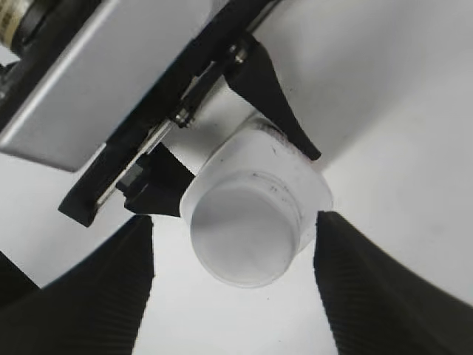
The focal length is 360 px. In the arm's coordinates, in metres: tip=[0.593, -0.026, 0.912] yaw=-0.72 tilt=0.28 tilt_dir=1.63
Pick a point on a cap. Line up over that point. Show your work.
Cap: at (247, 230)
Spot straight below the gripper: (237, 233)
Error right in the picture ≈ 0.003 m
Error up in the picture ≈ 0.001 m
Picture right, in the arm's axes = (cos(yaw), sin(yaw)) = (cos(-0.72), sin(-0.72)) = (0.752, -0.659)
Picture up, in the arm's axes = (-sin(yaw), cos(yaw)) = (0.659, 0.752)
Move = error right * picture right + error up * picture up = 0.003 * (0.752, -0.659) + 0.001 * (0.659, 0.752) = (0.003, -0.001) m
Target = tip + move = (0.593, -0.026) + (0.003, -0.001) = (0.596, -0.027) m
Distance to move = sqrt(0.003^2 + (-0.001)^2) = 0.003 m
Already lined up (within 0.02 m)? 0.003 < 0.02, so yes
